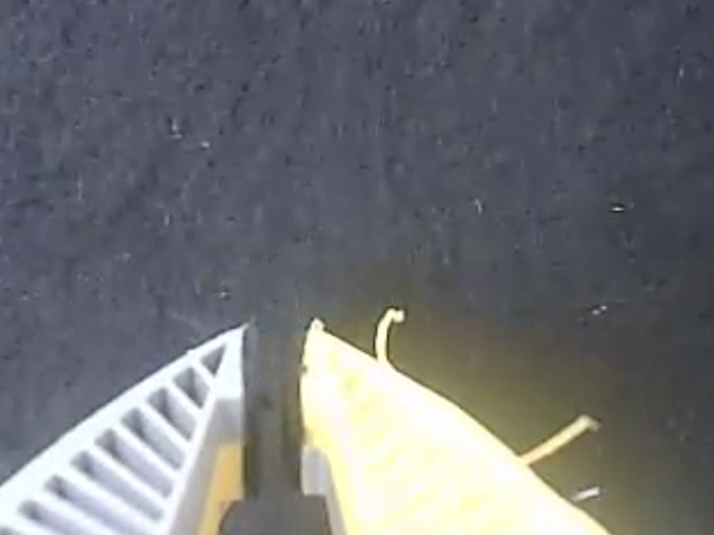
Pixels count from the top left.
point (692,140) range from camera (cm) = 15.5
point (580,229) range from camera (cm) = 15.2
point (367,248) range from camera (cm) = 15.1
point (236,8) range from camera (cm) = 15.8
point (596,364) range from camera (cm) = 14.9
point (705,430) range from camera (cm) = 14.8
